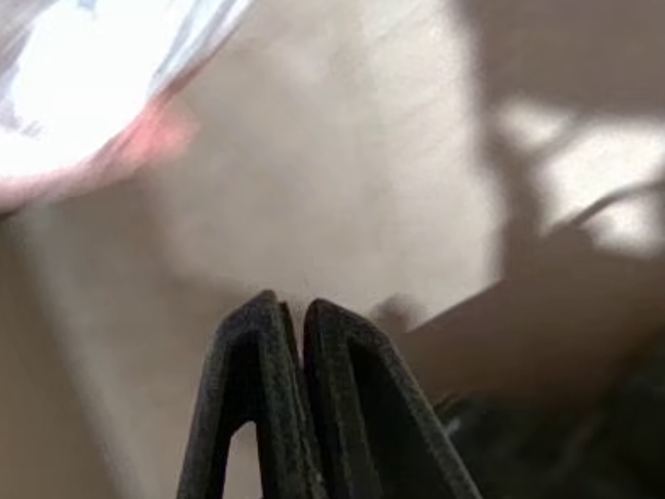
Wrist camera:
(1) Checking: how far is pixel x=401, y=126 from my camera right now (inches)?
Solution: Pixel x=401, y=126 sits about 27.4 in away.
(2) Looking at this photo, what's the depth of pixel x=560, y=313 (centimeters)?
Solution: I'd say 69.9 cm.
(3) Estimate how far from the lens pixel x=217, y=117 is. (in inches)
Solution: 30.7 in.
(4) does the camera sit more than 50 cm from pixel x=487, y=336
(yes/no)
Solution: Yes
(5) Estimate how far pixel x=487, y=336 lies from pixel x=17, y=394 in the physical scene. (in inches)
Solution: roughly 18.0 in
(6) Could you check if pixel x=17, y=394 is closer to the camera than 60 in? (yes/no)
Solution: Yes
